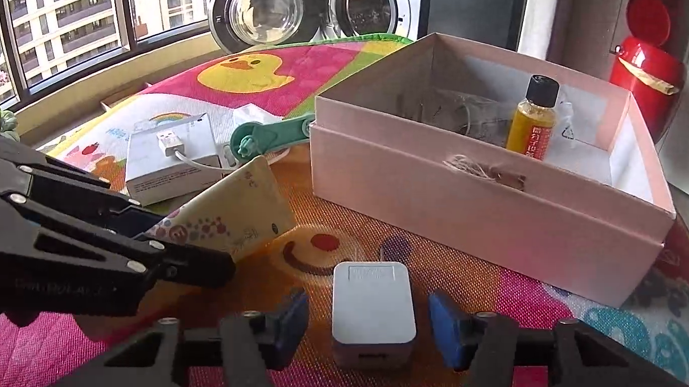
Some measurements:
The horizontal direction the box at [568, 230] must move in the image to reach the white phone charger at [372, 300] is left.
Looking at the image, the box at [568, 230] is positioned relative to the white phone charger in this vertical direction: up.
